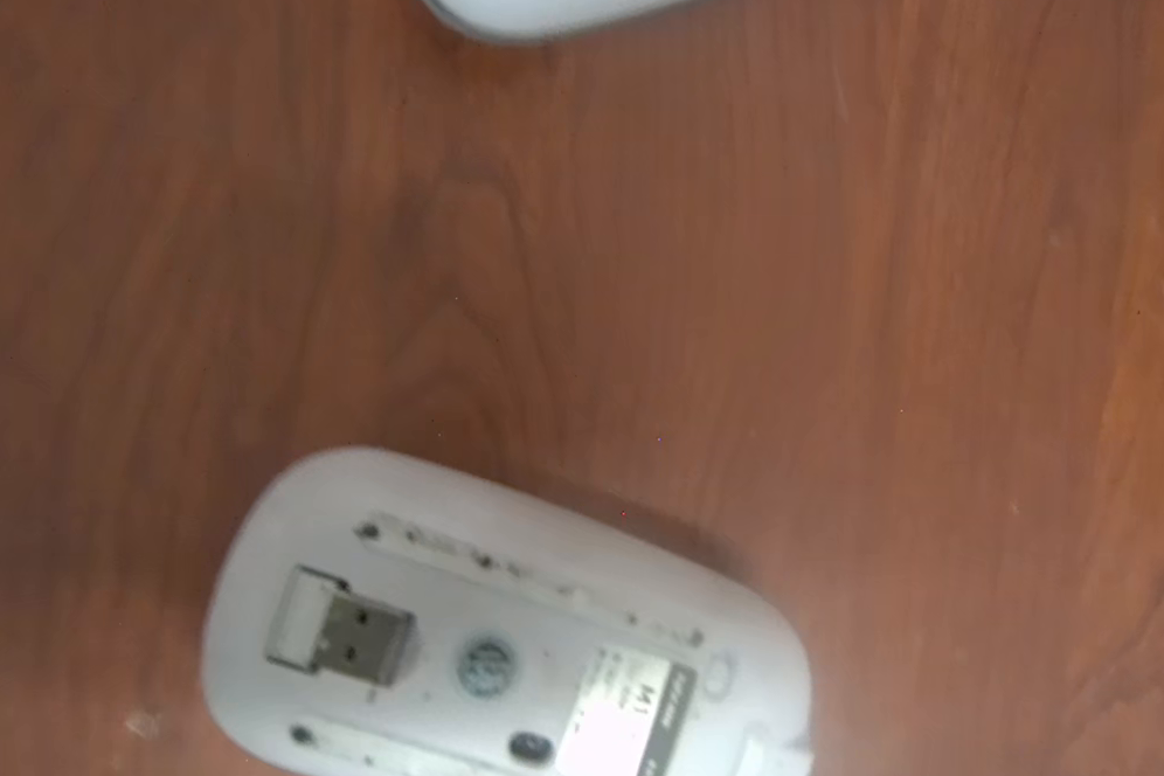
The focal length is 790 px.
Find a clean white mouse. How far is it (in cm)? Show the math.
Location: (461, 653)
Edge pixels: (221, 575), (810, 751)
Size in the image = √((810 - 221)² + (751 - 575)²) = 615 px
Physical size ≈ 11.0 cm
Depth = focal length · physical size / size in the image = 790 · 11.0 / 615 = 14.1 cm
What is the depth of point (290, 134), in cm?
14.6
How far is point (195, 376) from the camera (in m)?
0.146
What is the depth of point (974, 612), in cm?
18.7
